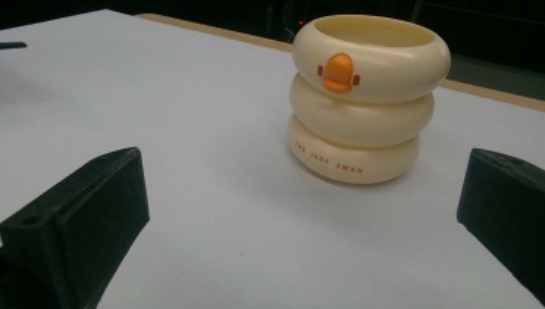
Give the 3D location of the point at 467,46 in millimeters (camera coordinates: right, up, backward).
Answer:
(891, 492, -1430)

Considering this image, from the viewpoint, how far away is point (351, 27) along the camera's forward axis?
24.2cm

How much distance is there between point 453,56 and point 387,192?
1546 mm

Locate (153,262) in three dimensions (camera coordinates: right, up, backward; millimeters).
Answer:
(-65, -59, -176)

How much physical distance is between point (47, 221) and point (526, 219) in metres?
0.096

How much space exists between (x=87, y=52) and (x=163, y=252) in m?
0.366

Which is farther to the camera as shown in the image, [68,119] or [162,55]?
[162,55]

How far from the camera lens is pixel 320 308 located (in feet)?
0.521

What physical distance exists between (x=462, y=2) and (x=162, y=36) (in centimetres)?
139.9

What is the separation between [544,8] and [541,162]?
4.673ft

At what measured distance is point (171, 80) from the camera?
371 millimetres

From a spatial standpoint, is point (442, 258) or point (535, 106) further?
point (535, 106)

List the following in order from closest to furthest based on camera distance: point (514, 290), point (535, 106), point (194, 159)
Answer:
point (514, 290), point (194, 159), point (535, 106)

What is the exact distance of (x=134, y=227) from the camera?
0.079m

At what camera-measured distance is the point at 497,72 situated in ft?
4.631

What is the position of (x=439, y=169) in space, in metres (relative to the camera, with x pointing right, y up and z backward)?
(0.134, -0.012, -0.252)

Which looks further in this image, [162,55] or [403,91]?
[162,55]

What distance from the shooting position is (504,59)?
138.6 cm

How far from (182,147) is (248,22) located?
1.453m

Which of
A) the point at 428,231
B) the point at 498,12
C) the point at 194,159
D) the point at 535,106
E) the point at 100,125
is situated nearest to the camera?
the point at 428,231

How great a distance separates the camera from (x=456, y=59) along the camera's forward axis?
147.5 cm

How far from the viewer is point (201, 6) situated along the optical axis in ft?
4.780

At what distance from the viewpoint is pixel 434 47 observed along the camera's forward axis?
18.6 cm
